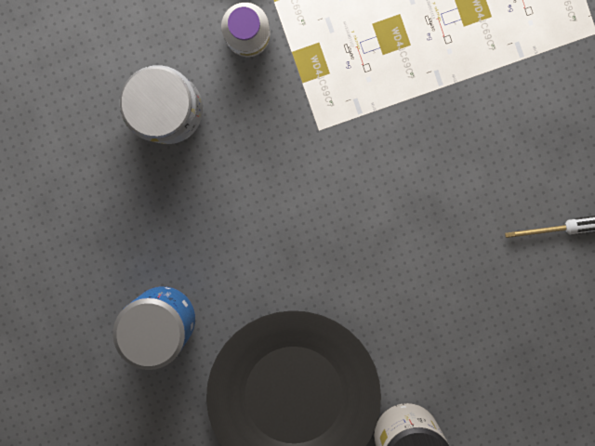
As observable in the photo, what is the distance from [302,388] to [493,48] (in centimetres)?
39.5

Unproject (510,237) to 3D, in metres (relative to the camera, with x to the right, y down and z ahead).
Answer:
(0.215, 0.015, 1.182)

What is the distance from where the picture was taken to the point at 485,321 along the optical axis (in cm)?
119.3

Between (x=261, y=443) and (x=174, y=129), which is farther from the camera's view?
(x=261, y=443)

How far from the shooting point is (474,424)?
119.8 cm

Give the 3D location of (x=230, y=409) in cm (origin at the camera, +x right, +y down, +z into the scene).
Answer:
(-6.8, 18.9, 118.6)

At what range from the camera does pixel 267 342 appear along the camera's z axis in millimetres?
1185

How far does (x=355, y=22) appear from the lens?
1181 mm

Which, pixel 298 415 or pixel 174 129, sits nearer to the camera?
pixel 174 129

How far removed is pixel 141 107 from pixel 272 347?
285 millimetres

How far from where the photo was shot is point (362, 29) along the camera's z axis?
3.874 feet

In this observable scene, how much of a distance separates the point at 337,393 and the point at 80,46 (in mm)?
438

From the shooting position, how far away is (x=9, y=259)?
3.906 ft

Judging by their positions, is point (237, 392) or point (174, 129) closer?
point (174, 129)

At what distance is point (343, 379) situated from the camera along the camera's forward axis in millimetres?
1190

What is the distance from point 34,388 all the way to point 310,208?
0.34m

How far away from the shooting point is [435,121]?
118.5 centimetres
